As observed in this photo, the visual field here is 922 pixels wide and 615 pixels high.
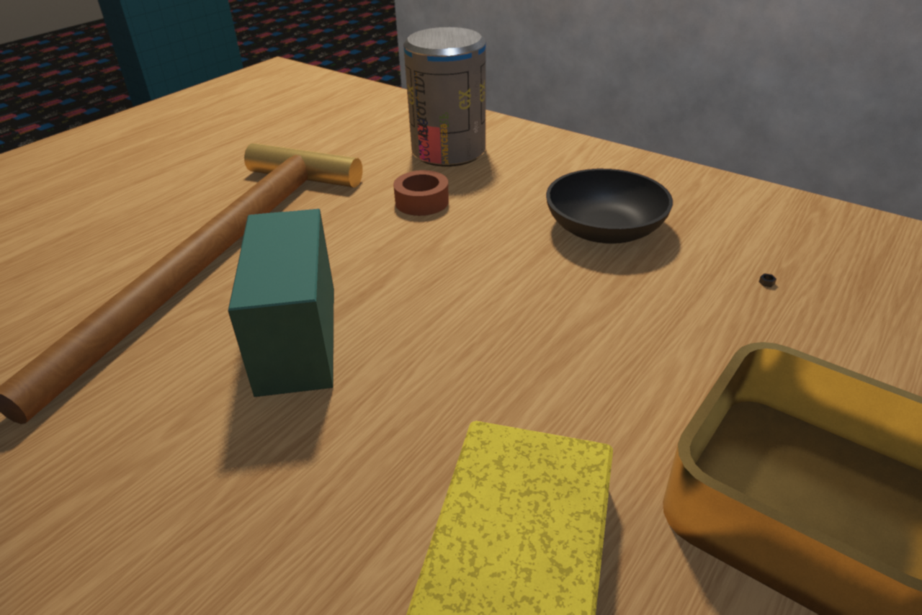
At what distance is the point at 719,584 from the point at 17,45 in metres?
4.737

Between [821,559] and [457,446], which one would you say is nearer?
[821,559]

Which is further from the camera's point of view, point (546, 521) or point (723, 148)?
point (723, 148)

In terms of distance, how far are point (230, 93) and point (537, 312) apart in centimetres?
55.1

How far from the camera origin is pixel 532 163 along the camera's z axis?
0.646 metres

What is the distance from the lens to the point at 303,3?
445.4 cm

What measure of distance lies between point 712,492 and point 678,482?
0.062 feet

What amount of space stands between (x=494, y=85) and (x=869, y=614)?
0.913 metres

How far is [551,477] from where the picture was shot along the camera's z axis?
0.316 m

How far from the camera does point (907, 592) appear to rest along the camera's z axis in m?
0.257

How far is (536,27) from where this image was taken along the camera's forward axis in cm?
95.3

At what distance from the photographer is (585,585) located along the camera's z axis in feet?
0.897

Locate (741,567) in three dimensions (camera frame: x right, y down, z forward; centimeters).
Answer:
(12.8, 11.8, 30.6)

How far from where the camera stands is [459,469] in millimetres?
321

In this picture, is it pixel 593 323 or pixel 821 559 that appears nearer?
pixel 821 559

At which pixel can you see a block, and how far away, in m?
[284,303], 0.366 m

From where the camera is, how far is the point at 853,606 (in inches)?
10.90

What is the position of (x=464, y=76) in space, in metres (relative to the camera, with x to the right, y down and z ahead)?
(0.003, -0.203, 0.592)
